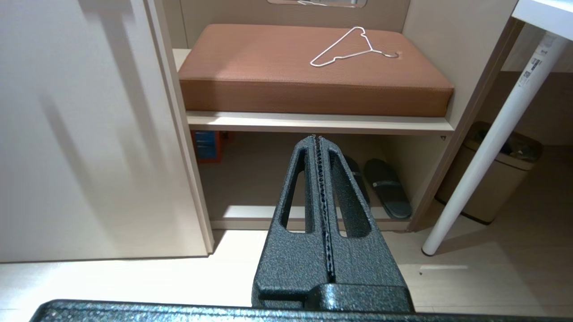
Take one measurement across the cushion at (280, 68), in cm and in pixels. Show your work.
Physical size: about 67.2 cm
Edges: (181, 66), (442, 73)
Size in pixels = sqrt((442 - 181)^2 + (73 - 66)^2) = 261 px
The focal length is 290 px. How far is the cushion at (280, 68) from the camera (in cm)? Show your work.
Distance = focal length * physical size / size in pixels = 290 * 67.2 / 261 = 74.7 cm
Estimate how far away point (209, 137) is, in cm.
104.4
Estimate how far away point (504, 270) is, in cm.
90.1
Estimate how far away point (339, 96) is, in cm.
72.2
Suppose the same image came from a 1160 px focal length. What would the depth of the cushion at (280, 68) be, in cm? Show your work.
Distance = focal length * physical size / size in pixels = 1160 * 67.2 / 261 = 298.7 cm
